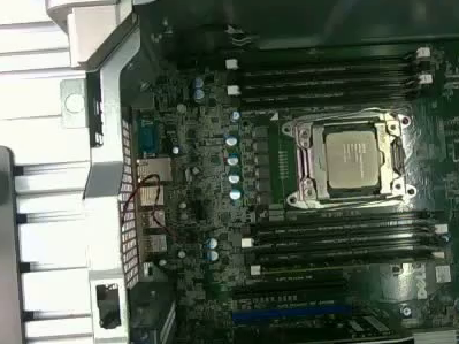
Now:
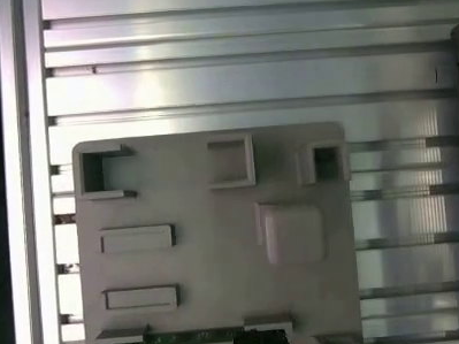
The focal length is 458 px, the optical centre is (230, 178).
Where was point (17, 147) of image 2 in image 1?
out of view
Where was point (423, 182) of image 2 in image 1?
hidden
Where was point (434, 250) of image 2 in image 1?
hidden
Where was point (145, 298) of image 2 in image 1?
out of view
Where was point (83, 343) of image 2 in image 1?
out of view
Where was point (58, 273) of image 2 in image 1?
out of view
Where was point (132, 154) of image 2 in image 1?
out of view
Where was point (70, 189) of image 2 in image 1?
out of view
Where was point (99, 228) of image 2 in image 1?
out of view
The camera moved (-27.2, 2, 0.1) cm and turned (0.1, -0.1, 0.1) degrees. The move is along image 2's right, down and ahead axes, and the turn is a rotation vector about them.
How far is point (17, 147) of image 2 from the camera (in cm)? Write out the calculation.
Match in image 1: out of view, so can't triangulate
Depth ≈ 36.4 cm
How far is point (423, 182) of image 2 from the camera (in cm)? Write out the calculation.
Match in image 1: hidden, so can't triangulate
Depth ≈ 37.2 cm
